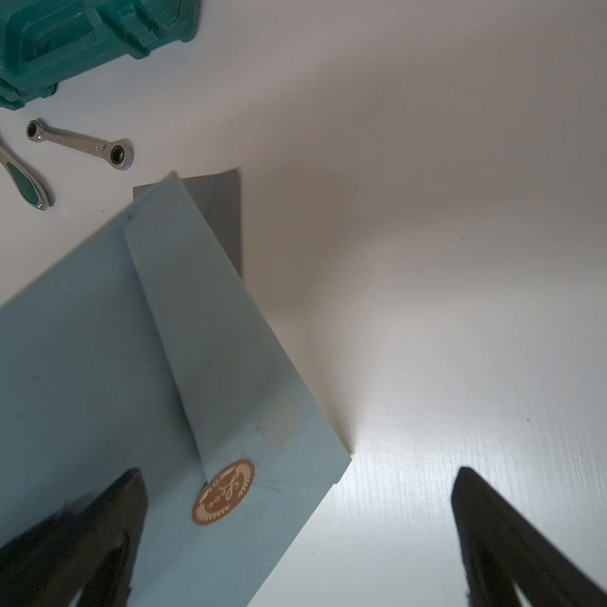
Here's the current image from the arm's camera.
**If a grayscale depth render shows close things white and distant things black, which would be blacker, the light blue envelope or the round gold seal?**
the round gold seal

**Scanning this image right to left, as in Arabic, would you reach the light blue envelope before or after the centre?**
after

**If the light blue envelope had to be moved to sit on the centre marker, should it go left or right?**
right

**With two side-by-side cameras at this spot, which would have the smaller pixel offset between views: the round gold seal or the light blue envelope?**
the round gold seal

